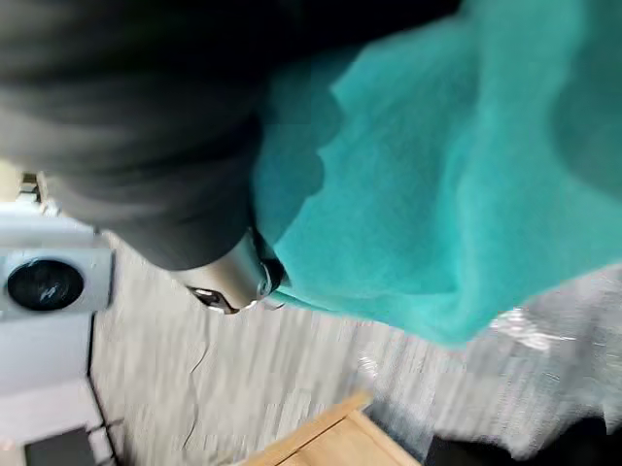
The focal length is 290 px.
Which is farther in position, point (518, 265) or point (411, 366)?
point (411, 366)

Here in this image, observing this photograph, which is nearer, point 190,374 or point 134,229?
point 134,229

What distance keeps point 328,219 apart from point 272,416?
3.634ft

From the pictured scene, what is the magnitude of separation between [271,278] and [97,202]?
61 mm

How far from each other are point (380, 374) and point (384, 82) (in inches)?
32.48

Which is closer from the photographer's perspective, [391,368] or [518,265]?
[518,265]

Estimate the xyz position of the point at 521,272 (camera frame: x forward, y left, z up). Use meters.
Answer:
(0.100, -0.074, -0.009)

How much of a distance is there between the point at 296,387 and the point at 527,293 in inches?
38.48

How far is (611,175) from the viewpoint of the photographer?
8.0 centimetres

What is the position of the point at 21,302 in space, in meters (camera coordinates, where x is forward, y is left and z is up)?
(1.674, 1.623, -0.335)

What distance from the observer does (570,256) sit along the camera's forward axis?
0.10 metres

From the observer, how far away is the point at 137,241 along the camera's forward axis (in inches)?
3.37

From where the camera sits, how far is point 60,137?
57 millimetres

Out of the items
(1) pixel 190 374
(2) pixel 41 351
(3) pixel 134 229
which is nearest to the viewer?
(3) pixel 134 229

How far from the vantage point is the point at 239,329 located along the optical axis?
43.36 inches

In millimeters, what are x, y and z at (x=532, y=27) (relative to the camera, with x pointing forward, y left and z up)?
(72, -57, 55)

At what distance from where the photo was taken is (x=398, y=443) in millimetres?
759

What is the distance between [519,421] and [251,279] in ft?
2.41

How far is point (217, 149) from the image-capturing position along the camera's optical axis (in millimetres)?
70

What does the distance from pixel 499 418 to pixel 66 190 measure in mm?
797

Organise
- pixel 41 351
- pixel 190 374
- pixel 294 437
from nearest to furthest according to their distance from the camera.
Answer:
pixel 294 437 → pixel 190 374 → pixel 41 351

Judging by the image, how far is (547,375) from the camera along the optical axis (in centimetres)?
54.6

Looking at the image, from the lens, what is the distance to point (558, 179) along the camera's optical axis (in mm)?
85
